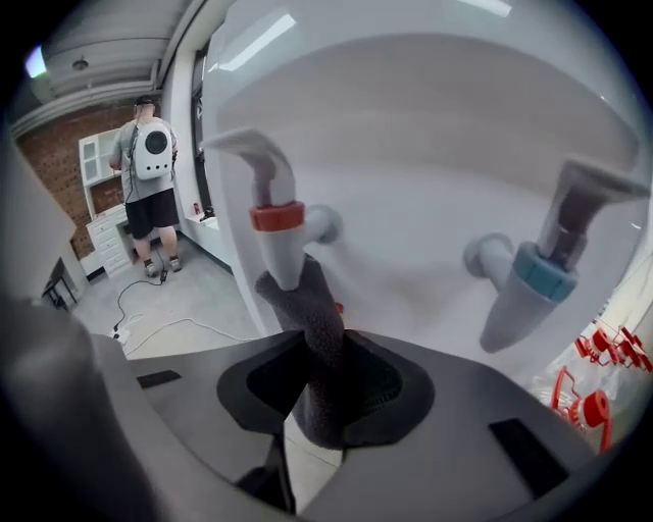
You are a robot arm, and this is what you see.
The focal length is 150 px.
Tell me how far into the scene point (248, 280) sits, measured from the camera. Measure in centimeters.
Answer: The estimated depth of point (248, 280) from the camera is 14.5 centimetres.
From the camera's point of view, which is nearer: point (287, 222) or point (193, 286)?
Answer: Of point (193, 286) and point (287, 222), the one nearer the lens is point (287, 222).
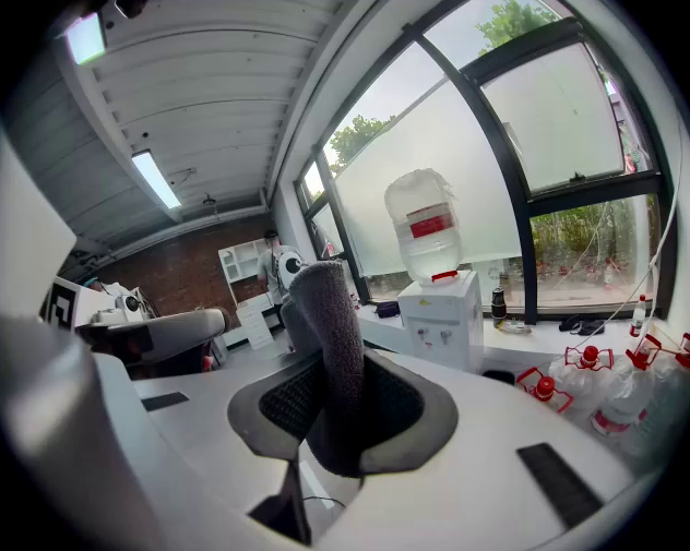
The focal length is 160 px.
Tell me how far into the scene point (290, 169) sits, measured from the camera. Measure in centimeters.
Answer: The estimated depth of point (290, 169) from the camera is 225.0 centimetres.
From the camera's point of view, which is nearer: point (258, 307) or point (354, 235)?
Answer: Of point (354, 235) and point (258, 307), the one nearer the lens is point (354, 235).
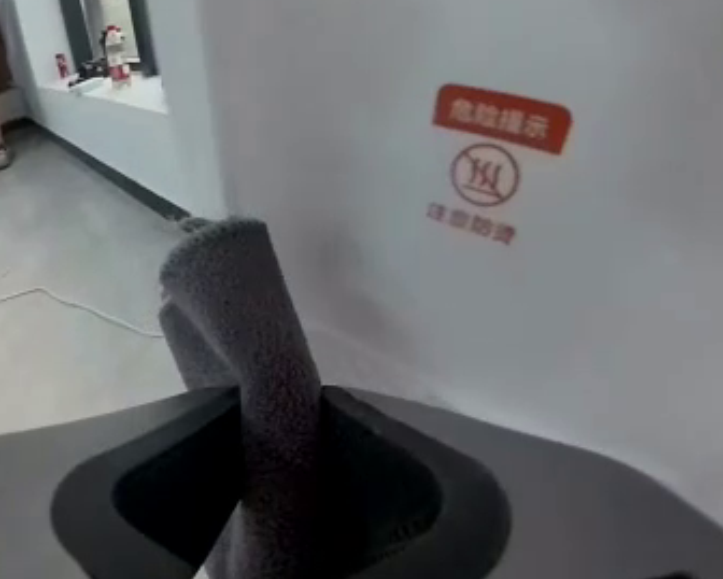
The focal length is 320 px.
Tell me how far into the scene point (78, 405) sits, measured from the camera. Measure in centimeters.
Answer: The estimated depth of point (78, 405) from the camera is 50.0 centimetres.
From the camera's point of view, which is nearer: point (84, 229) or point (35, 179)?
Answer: Of point (35, 179) and point (84, 229), the one nearer the lens is point (84, 229).
